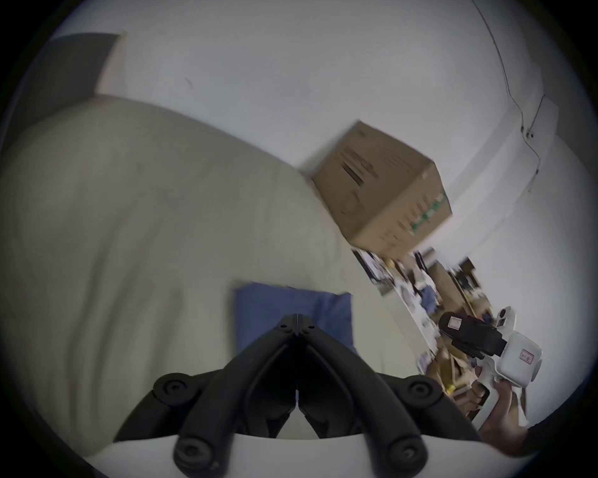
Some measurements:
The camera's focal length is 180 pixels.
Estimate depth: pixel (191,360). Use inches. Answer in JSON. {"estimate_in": 6.1}
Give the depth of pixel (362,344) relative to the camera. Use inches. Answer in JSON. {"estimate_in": 14.5}
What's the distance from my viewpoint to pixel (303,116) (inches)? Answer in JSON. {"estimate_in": 33.4}
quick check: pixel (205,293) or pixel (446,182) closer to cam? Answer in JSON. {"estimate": "pixel (205,293)"}
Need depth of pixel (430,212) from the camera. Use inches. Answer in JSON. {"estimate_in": 28.9}
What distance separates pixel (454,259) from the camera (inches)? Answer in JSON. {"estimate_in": 85.9}
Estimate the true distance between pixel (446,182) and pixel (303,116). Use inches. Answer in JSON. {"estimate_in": 71.9}
